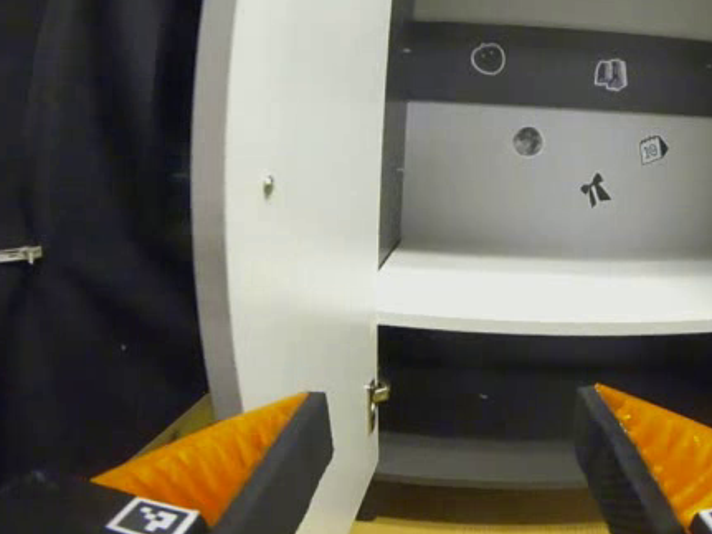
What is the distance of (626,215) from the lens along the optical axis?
65.3 centimetres

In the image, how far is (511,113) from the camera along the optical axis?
0.65 metres

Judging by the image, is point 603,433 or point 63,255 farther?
point 63,255

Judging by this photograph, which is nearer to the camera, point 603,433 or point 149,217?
point 603,433

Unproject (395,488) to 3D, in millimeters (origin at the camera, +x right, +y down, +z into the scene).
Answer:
(38, 347, 665)

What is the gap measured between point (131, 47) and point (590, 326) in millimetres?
920

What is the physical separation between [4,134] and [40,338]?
443 millimetres

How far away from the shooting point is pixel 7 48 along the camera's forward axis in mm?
738

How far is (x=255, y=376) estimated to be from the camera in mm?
232

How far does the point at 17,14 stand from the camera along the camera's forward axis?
730 mm

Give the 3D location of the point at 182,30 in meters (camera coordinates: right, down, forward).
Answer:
(-0.340, -0.466, 0.848)

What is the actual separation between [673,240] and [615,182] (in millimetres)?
134

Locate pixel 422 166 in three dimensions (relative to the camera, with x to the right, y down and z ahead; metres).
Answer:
(0.088, -0.154, 0.696)

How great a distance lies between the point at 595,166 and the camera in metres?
0.64

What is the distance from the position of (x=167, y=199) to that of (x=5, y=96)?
387 mm

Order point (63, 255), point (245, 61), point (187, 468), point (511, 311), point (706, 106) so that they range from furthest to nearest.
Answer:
point (63, 255) → point (706, 106) → point (511, 311) → point (245, 61) → point (187, 468)

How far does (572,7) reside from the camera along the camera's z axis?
58.2 cm

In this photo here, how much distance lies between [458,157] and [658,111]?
29.0 centimetres

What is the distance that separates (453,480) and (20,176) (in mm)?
901

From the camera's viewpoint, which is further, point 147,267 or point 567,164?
point 147,267

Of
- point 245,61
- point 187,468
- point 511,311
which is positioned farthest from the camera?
point 511,311

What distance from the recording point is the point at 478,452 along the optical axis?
0.55 m

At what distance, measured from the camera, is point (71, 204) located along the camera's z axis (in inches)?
36.32
